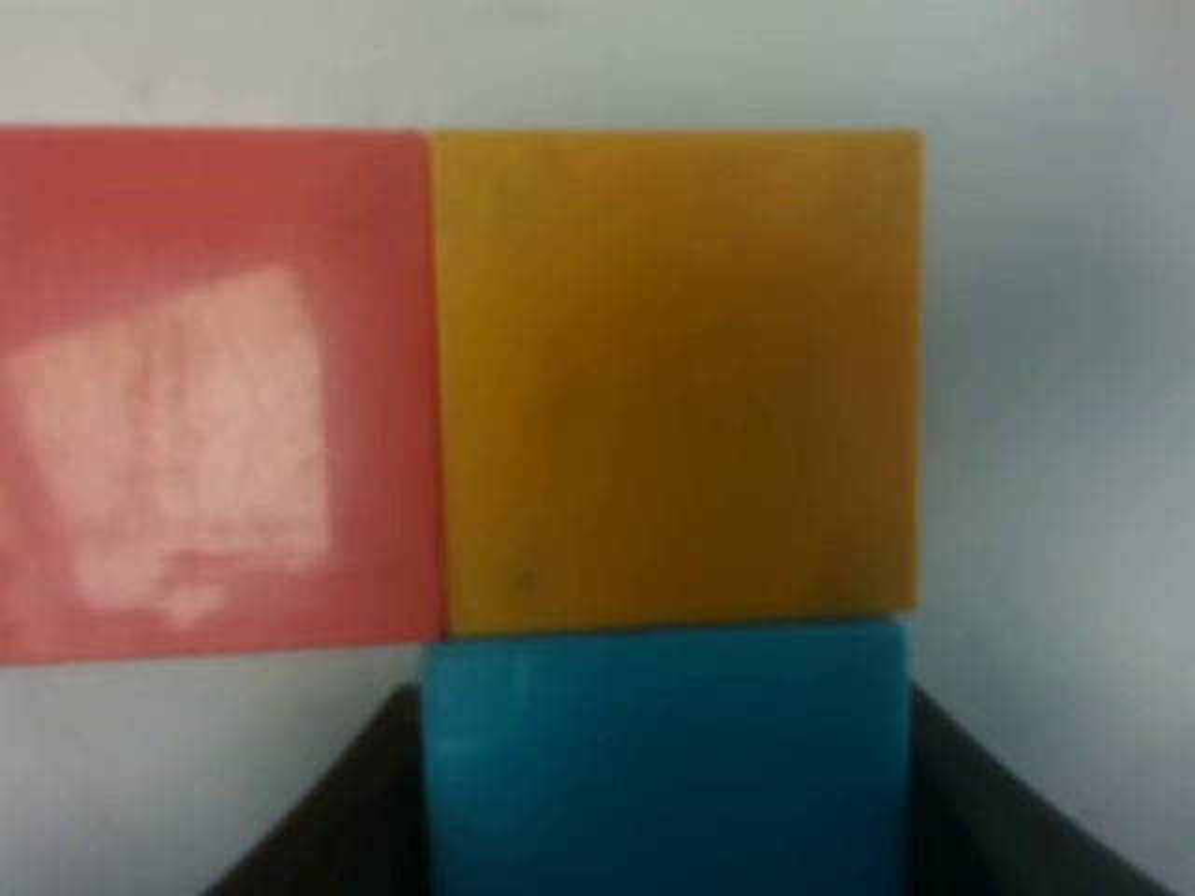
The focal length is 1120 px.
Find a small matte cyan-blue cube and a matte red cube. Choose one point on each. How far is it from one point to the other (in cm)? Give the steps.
Small matte cyan-blue cube: at (663, 756), depth ~ 10.1 cm
Matte red cube: at (215, 392), depth ~ 9.6 cm
Gap across the image ~ 5.0 cm
Depth gap = 10.1 - 9.6 = 0.5 cm
Distance = sqrt(gap across the image**2 + depth gap**2) = sqrt(5.0**2 + 0.5**2) = 5.0 cm
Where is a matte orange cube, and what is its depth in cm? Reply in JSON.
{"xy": [676, 383], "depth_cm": 9.8}
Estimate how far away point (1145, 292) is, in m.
0.138
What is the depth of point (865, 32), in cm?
13.1
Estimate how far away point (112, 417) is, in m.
0.095
